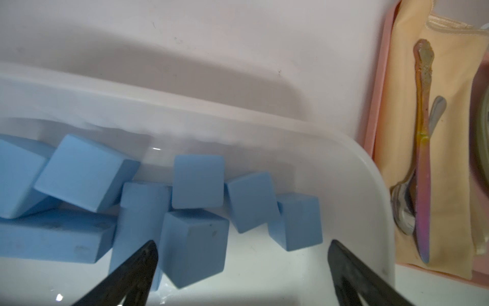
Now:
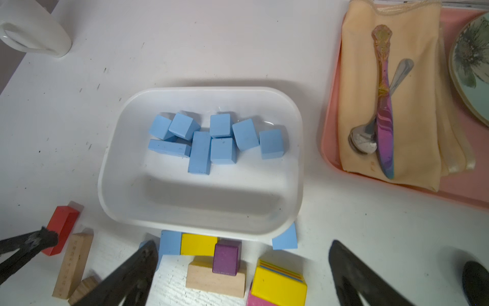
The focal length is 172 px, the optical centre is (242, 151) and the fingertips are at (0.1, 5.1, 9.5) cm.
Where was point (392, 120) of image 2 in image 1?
[431, 183]
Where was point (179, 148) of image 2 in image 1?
[76, 248]
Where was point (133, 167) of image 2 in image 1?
out of view
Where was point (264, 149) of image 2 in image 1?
[292, 239]
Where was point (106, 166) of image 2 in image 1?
out of view
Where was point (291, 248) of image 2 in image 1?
out of view
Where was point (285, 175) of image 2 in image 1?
[305, 258]
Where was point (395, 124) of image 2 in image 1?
[432, 190]
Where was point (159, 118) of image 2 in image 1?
[5, 149]
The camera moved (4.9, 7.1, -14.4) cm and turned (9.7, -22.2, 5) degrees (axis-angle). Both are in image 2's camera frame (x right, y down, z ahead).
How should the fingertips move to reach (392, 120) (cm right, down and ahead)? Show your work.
Match in image 1: (431, 183)
Lens distortion: small
Corrected for the turn = (431, 183) rotated by (-9.7, 22.2, -5) degrees = (753, 224)
Shift in x = 753 - 392 = 361 px
Pixels from centre = 753 - 242 = 511 px
Depth = (focal length · move right - pixels from centre · move ahead) / shift = (172 · 4.9 - 511 · (-14.4)) / 361 = (842.8 - (-7358.4)) / 361 = 8201.2 / 361 = 22.7 cm
Right of the camera ≈ 19.9 cm
Down from the camera ≈ -3.9 cm
From the fingertips = (right, down, depth) - fingertips = (19.9, -3.9, 22.7) - (0.1, 5.1, 9.5) = (19.8, -9.0, 13.2) cm
Between the fingers? no
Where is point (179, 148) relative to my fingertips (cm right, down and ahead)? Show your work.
Match in image 1: (76, 248)
Lens distortion: small
Corrected for the turn = (76, 248) rotated by (-9.7, 22.2, -5) degrees = (171, 271)
Shift in y = 271 - 148 = 123 px
Pixels from centre = 271 - 151 = 120 px
Depth = (focal length · move down - pixels from centre · move ahead) / shift = (172 · 7.1 - 120 · (-14.4)) / 123 = (1221.2 - (-1728)) / 123 = 2949.2 / 123 = 24.0 cm
Right of the camera = (x - centre x) · depth / focal length = (179 - 242) · 24.0 / 172 = -8.8 cm
Down from the camera = (y - centre y) · depth / focal length = (148 - 151) · 24.0 / 172 = -0.4 cm
From the fingertips = (right, down, depth) - fingertips = (-8.8, -0.4, 24.0) - (0.1, 5.1, 9.5) = (-8.9, -5.5, 14.5) cm
Between the fingers? no
